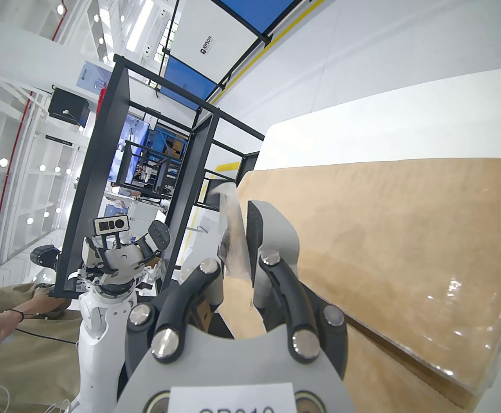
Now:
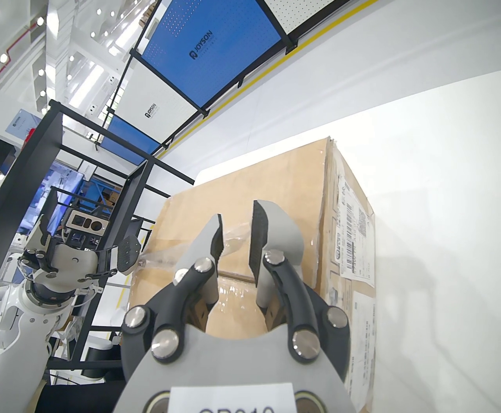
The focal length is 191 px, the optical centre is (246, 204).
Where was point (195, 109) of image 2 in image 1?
[255, 36]
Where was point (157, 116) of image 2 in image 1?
[214, 51]
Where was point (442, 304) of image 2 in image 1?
out of view
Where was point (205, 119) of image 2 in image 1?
[267, 48]
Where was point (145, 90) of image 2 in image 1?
[198, 22]
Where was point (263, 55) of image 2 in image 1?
out of view
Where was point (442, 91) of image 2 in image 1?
out of view
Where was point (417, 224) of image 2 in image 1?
out of view
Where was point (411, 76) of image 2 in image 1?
out of view
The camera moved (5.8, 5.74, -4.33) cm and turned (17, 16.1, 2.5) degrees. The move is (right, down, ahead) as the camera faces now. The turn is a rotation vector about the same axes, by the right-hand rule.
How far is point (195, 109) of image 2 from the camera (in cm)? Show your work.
In image 1: (255, 36)
Lens distortion: too large to triangulate
Depth ~ 288.4 cm
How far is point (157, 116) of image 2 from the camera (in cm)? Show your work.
In image 1: (214, 51)
Lens distortion: too large to triangulate
Depth ~ 307.6 cm
